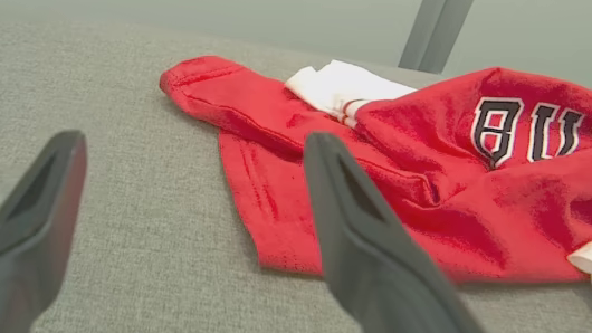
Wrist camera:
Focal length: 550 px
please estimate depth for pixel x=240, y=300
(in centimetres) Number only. 24.6
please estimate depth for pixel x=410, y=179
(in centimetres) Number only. 30.5
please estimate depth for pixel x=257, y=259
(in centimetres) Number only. 26.6
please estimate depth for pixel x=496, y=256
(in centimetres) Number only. 29.0
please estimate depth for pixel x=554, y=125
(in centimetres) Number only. 35.1
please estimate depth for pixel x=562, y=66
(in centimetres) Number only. 85.3
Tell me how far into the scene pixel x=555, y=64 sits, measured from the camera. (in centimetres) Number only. 85.1
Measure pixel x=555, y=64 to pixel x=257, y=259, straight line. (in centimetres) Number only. 72.2
